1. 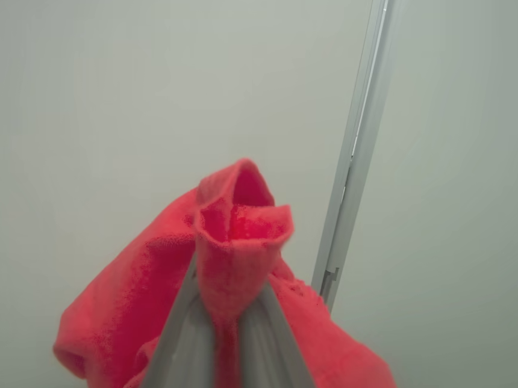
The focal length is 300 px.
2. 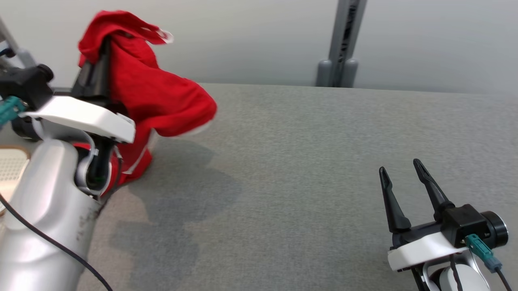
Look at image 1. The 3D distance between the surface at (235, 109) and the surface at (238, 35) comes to 5.4 in.
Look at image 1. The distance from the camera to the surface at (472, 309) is 32.1 in.
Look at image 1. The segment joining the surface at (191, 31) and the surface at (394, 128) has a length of 18.9 in.
